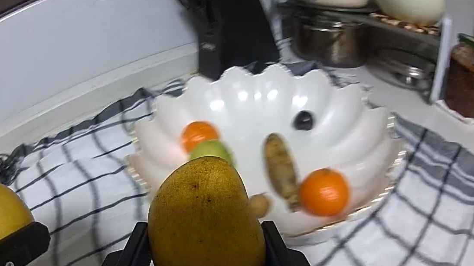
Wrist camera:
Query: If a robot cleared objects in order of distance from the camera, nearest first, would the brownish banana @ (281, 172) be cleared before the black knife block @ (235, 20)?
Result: yes
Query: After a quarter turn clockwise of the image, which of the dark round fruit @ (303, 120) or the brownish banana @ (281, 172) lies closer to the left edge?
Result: the brownish banana
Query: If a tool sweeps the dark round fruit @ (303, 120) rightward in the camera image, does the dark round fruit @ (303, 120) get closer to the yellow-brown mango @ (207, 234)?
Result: no
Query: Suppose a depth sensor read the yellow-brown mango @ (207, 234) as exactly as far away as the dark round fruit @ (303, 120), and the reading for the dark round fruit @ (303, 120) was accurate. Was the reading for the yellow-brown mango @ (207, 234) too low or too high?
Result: too high
